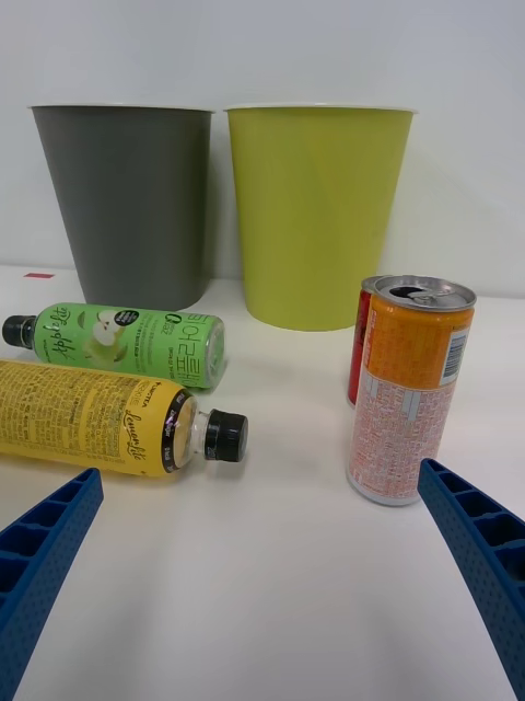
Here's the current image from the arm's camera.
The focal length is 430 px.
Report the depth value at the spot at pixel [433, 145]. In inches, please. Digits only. 21.3
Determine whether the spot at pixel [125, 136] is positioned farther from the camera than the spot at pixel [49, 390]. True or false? True.
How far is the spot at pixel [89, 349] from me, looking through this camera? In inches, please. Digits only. 14.3
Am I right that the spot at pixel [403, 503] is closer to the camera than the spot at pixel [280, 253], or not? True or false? True.
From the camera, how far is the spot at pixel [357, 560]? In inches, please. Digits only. 9.2
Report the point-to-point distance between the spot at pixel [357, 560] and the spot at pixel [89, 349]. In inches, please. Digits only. 10.4
